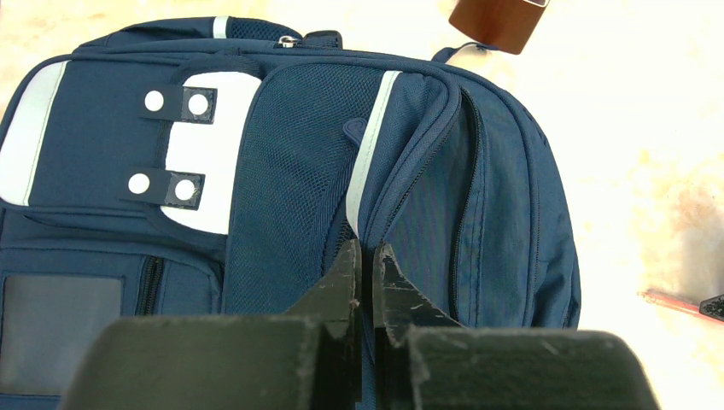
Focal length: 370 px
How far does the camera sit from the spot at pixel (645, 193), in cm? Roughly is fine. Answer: ~40 centimetres
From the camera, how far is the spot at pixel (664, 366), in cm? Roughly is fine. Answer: ~36 centimetres
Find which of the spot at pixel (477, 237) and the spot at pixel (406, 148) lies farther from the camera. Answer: The spot at pixel (477, 237)
